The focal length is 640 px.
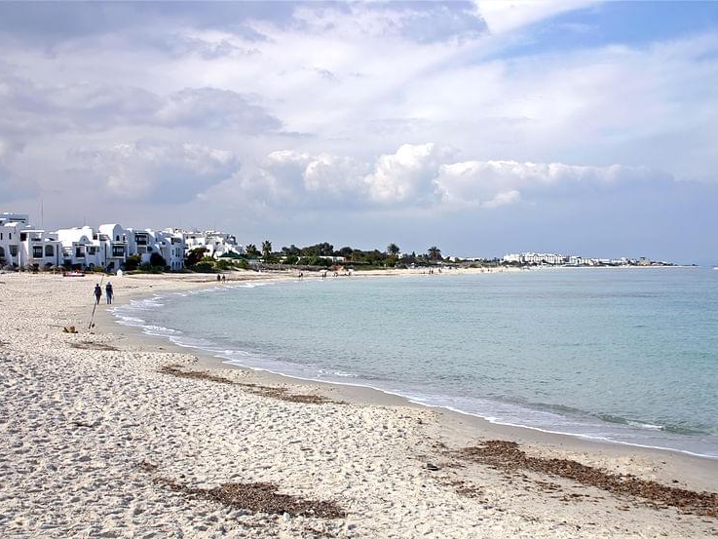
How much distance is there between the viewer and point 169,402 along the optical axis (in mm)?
12557

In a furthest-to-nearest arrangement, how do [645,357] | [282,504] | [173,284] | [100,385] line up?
[173,284] → [645,357] → [100,385] → [282,504]

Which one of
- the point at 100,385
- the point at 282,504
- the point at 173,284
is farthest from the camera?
the point at 173,284

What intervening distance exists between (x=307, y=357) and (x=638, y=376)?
11393mm

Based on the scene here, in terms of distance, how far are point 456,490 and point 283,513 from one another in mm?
2536

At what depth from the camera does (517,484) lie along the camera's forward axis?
8.97m

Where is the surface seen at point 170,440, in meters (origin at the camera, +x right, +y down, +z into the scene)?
(-2.94, 2.65, 9.92)

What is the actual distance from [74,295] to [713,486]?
45.9 metres

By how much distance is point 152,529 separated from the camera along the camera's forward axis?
252 inches

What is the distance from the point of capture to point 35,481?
7.42 metres

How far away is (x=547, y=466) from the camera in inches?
397

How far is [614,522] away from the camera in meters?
7.64

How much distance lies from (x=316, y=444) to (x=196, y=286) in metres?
70.0

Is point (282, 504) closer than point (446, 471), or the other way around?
point (282, 504)

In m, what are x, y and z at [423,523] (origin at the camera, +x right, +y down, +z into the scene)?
(0.72, 2.86, 7.14)

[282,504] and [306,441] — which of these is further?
[306,441]

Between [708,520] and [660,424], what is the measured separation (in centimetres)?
660

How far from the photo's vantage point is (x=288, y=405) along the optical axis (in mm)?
13330

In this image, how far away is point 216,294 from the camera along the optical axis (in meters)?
63.8

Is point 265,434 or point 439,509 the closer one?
point 439,509

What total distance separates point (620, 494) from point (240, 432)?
598 centimetres

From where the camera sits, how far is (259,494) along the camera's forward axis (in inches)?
302

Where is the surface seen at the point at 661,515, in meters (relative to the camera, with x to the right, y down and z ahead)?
(3.83, 3.11, 8.04)
